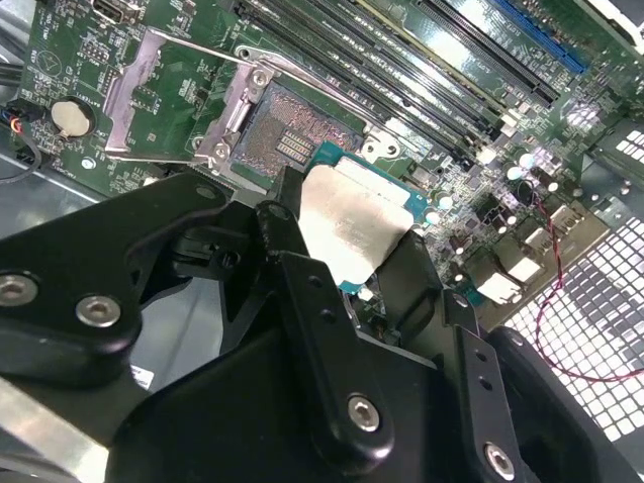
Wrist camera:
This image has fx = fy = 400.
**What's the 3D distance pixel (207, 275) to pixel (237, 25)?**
15 centimeters

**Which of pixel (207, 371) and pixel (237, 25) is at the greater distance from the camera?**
pixel (237, 25)

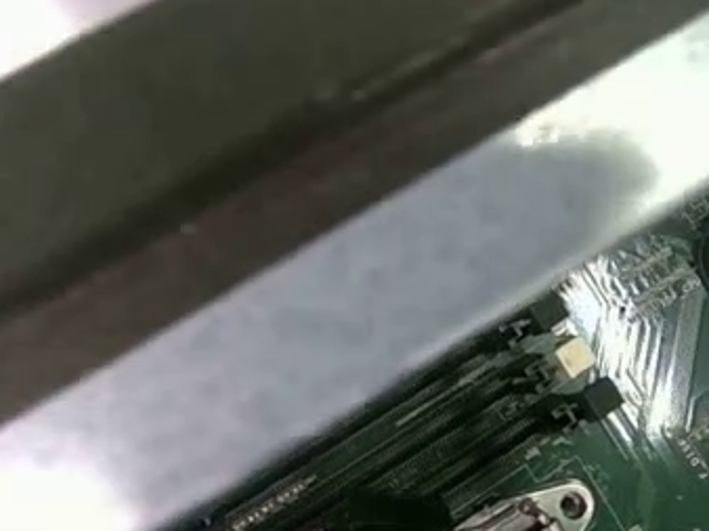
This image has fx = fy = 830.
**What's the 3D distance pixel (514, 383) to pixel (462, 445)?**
2 centimeters

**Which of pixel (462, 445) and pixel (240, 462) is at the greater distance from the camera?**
pixel (462, 445)

